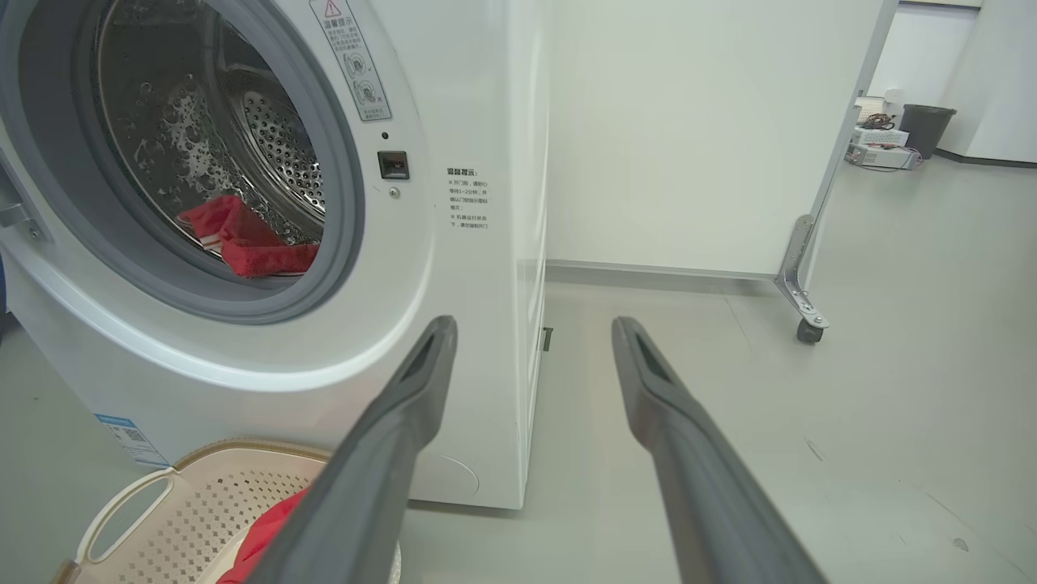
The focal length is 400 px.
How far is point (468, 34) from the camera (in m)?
0.24
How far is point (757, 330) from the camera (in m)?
0.90
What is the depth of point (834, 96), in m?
0.76
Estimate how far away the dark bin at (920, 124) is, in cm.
254.5
